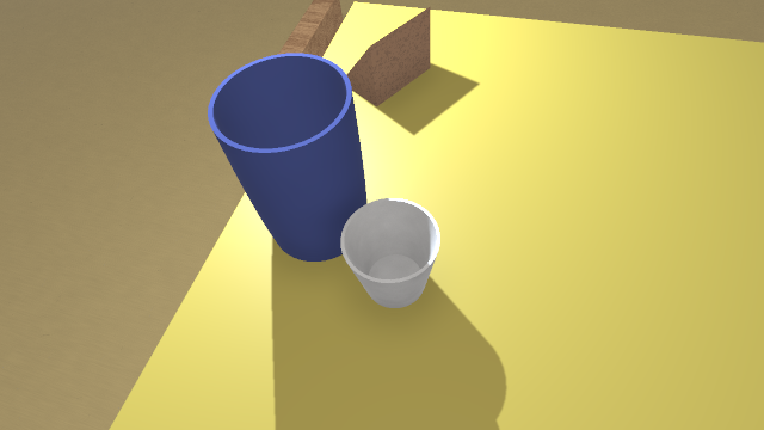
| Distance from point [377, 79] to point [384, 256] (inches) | 8.8 |
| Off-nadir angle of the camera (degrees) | 35 |
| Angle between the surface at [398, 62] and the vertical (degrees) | 0 |
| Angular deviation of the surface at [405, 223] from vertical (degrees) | 10 |
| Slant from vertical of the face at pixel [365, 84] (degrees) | 0 |
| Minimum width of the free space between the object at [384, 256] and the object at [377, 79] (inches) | 7.9 |
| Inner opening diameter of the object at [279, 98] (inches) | 4.1 |
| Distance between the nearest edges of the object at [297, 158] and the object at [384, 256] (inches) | 0.5 |
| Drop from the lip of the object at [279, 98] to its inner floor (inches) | 6.3 |
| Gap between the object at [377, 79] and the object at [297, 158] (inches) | 4.8 |
